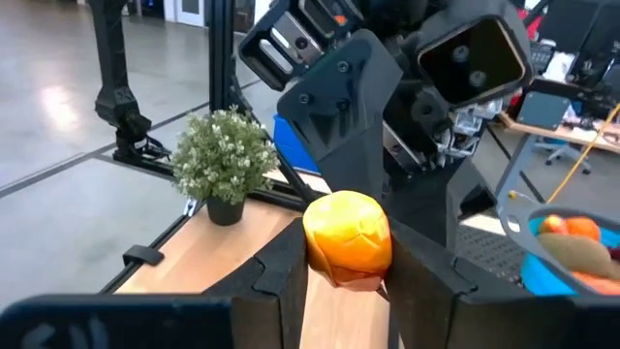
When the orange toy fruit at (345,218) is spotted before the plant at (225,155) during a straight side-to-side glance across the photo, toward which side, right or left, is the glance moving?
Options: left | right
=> left
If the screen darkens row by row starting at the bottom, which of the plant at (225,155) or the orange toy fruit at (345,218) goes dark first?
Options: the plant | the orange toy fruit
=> the orange toy fruit
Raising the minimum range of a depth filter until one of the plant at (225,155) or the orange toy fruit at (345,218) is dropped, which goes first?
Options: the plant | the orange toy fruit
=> the orange toy fruit
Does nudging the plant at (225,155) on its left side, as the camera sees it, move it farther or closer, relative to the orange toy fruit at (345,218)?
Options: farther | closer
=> closer
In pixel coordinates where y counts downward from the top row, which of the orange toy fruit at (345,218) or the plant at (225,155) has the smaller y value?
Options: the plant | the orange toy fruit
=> the plant
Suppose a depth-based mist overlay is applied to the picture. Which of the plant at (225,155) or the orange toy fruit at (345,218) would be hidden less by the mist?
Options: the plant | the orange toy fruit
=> the orange toy fruit
